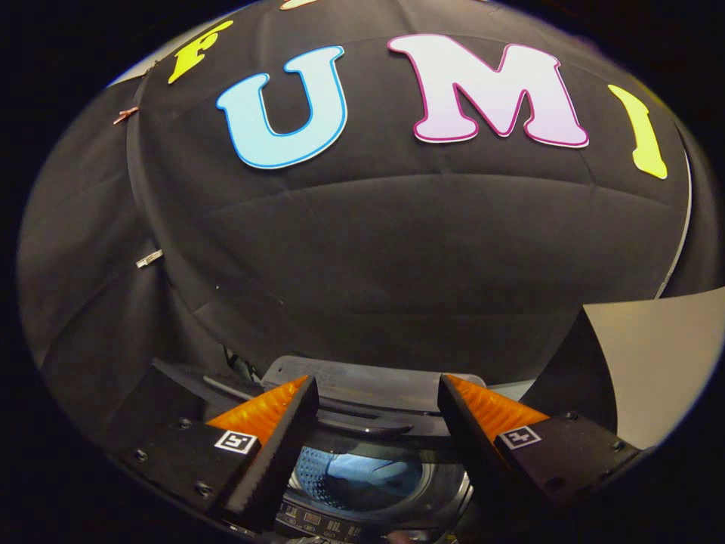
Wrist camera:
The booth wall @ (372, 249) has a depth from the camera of 530 mm.
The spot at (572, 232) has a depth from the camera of 363 mm.
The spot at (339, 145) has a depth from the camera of 415 mm.
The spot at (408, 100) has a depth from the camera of 330 mm.
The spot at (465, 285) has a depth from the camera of 513 mm.
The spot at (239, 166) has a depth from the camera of 488 mm.
